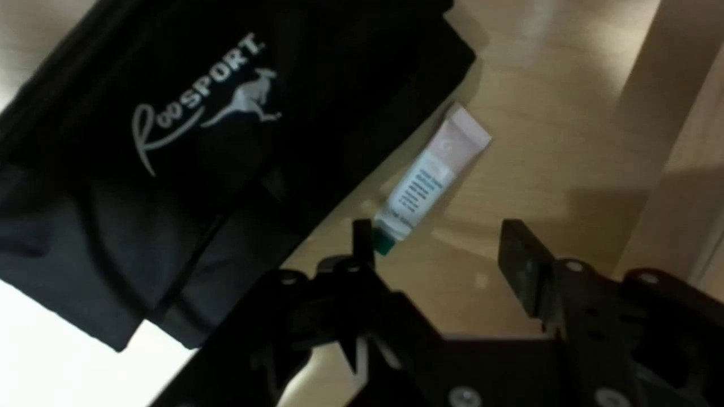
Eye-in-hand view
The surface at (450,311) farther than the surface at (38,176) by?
0.078 metres

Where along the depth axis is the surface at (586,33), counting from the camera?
0.173 metres

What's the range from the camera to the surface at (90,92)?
0.126 metres

